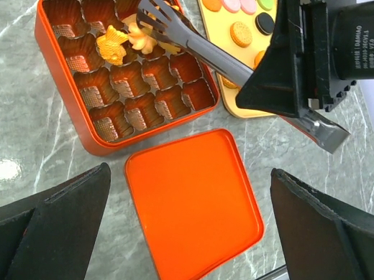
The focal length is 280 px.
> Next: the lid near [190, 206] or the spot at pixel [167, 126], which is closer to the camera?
The spot at pixel [167, 126] is nearer.
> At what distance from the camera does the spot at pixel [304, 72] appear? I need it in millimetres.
Looks like 222 mm.
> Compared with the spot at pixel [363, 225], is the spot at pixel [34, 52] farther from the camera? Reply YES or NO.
YES
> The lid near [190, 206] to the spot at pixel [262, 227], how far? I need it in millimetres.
Roughly 133 mm.
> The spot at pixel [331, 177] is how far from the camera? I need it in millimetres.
Roughly 574 mm.
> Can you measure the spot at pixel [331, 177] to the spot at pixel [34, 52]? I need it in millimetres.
Around 569 mm, point to point.
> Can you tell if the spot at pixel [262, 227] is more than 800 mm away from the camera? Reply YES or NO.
NO
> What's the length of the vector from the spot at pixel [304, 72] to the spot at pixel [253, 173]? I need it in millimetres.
Somewhere around 271 mm.
